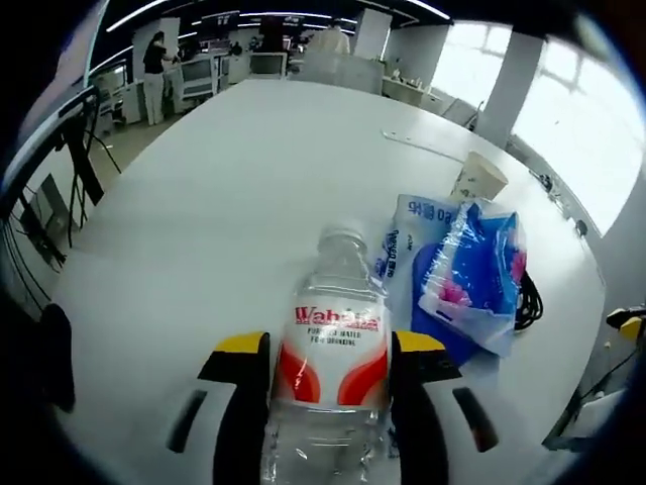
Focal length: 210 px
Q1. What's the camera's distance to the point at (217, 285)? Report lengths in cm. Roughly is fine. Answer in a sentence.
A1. Its depth is about 14 centimeters.

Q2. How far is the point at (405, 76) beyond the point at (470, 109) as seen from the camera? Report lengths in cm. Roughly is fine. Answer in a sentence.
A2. The gap is 271 centimeters.

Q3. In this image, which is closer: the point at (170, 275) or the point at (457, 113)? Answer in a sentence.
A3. The point at (170, 275) is closer.

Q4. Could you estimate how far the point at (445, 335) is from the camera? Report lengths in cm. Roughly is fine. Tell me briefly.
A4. Looks like 13 centimeters.

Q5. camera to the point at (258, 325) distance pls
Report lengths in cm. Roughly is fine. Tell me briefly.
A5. 13 centimeters from the camera.

